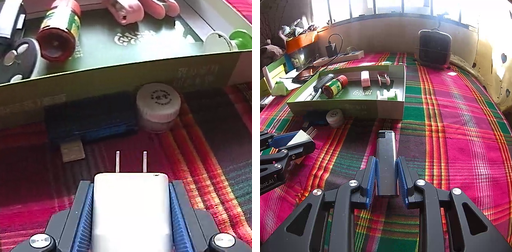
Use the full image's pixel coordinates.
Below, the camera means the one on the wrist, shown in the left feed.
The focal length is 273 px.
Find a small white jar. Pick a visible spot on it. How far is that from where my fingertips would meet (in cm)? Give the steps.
Where the fingertips would meet: pixel (128, 189), depth ≈ 13.1 cm
Small white jar: pixel (158, 105), depth ≈ 15.8 cm
Forward = object depth - fingertip depth = 15.8 - 13.1 = 2.7 cm
Right of the fingertips ≈ 1.8 cm
Down from the fingertips ≈ -4.2 cm
Distance = √(forward² + right² + down²) = √(2.7² + 1.8² + (-4.2)²) = 5.3 cm
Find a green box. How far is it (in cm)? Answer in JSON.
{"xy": [94, 83], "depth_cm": 15.5}
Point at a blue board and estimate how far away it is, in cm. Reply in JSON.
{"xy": [90, 121], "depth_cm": 15.3}
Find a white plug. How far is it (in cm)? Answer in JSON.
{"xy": [132, 220], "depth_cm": 10.0}
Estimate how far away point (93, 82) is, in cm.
15.4
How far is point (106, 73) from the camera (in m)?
0.152
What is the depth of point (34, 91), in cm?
14.3
